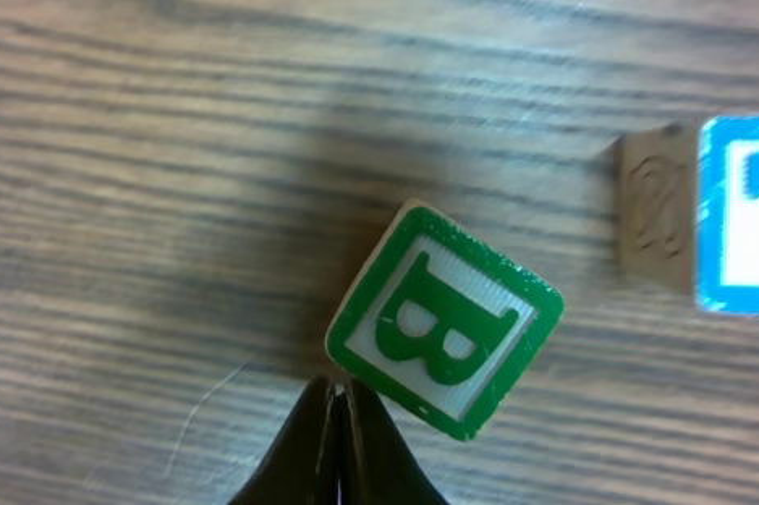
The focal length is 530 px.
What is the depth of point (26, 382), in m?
0.126
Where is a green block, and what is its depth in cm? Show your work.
Position in the image: (447, 318)
Edge pixels: (362, 271), (520, 375)
Span in the image = sqrt((520 - 362)^2 + (375 - 271)^2) = 189 px
Actual span ≈ 3.1 cm
Depth = focal length * actual span / span in the image = 530 * 3.1 / 189 = 8.7 cm
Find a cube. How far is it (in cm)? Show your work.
Position in the image: (738, 203)
Edge pixels: (739, 117), (739, 313)
Span in the image = 313 - 117 = 196 px
Actual span ≈ 3.0 cm
Depth = focal length * actual span / span in the image = 530 * 3.0 / 196 = 8.1 cm
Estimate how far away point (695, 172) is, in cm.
8.0
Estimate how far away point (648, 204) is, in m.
0.096
